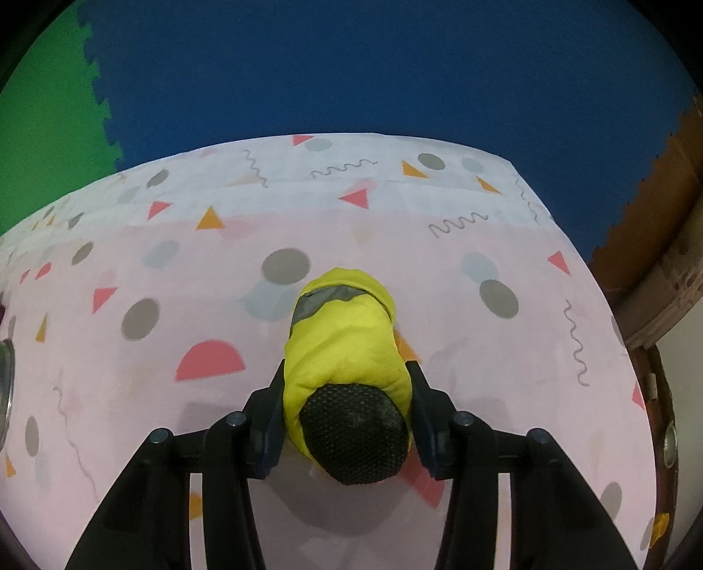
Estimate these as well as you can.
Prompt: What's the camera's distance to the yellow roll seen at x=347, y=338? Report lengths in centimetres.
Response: roughly 9.1 centimetres

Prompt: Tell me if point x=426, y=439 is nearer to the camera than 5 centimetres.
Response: no

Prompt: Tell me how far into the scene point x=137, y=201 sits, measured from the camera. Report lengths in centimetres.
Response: roughly 21.3 centimetres

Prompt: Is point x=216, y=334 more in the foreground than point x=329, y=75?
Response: yes

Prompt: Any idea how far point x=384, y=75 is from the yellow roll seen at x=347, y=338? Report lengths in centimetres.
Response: roughly 30.4 centimetres

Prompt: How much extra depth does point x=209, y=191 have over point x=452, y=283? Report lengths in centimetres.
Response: roughly 5.1 centimetres

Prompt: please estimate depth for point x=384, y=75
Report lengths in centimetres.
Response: roughly 24.3 centimetres

